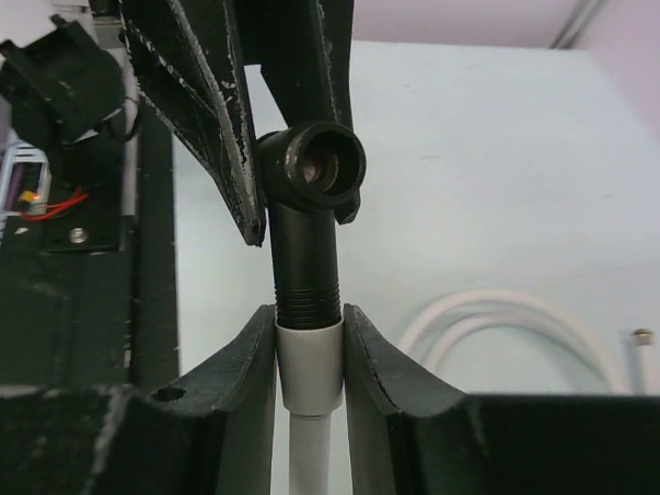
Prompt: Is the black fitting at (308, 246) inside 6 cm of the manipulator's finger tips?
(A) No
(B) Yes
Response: B

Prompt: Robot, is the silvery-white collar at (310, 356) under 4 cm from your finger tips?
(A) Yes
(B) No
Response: A

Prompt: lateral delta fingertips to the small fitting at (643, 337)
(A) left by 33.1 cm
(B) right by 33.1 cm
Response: B

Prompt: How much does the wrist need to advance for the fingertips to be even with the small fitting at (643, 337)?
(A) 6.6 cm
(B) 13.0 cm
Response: B

